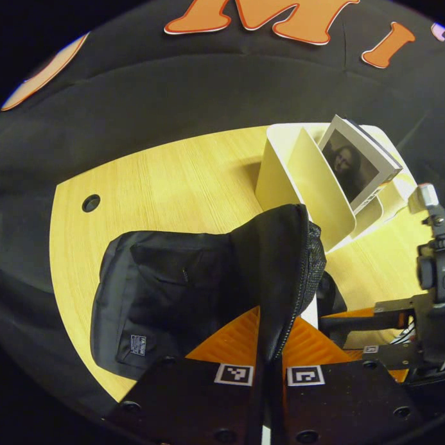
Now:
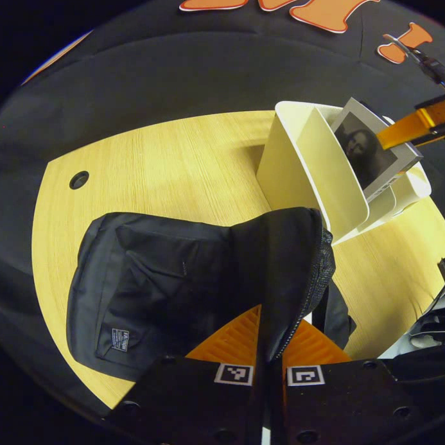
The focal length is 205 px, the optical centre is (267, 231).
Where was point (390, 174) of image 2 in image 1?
[374, 187]
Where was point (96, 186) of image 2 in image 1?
[108, 208]
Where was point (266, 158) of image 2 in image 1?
[262, 176]
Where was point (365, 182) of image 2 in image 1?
[352, 195]
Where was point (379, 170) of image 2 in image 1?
[363, 183]
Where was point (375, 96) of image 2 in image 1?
[363, 104]
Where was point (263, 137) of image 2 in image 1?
[259, 154]
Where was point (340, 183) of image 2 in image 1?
[330, 197]
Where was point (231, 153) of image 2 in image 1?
[230, 172]
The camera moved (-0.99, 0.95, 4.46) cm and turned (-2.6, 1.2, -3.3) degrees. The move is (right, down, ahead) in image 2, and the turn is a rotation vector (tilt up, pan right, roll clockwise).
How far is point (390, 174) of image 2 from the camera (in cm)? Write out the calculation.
In image 1: (374, 187)
Lens distortion: too large to triangulate
Depth by eye: about 26.9 cm
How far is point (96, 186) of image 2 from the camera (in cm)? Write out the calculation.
In image 1: (108, 208)
Lens distortion: too large to triangulate
Depth by eye: about 34.4 cm
